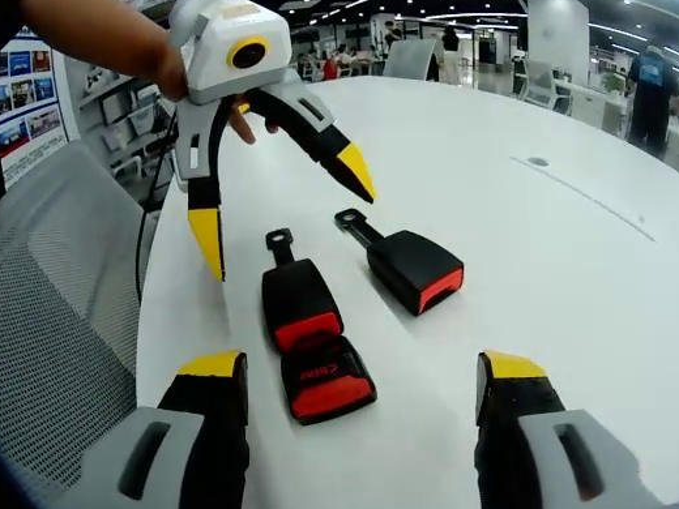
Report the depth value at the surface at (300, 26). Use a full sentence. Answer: Seen from the camera, the surface at (300, 26) lies at a depth of 489.9 centimetres.
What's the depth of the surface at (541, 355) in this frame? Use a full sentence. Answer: In camera coordinates, the surface at (541, 355) has a depth of 15.2 centimetres.
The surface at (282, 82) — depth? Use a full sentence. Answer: Along the camera's viewing axis, the surface at (282, 82) is 17.6 centimetres out.
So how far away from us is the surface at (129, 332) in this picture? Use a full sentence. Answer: The depth of the surface at (129, 332) is 22.0 centimetres.
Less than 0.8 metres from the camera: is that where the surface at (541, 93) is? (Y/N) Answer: N
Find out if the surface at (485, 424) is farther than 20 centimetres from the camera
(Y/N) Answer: N
